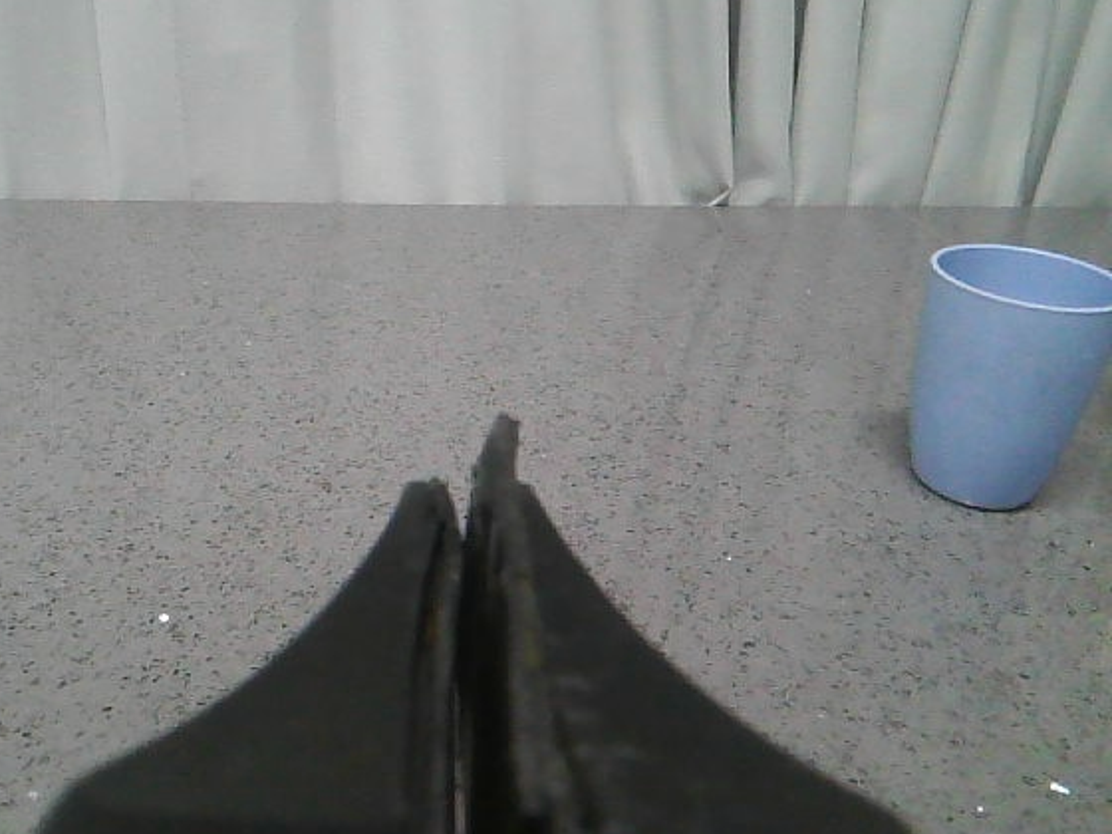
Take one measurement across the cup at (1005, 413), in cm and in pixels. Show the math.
Actual size ~ 12.0 cm
Edge pixels: (992, 509), (1028, 249)
Size in pixels = sqrt((1028 - 992)**2 + (509 - 249)**2) = 262 px
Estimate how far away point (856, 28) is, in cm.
81.7
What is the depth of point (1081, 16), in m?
0.829
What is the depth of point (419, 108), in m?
0.815
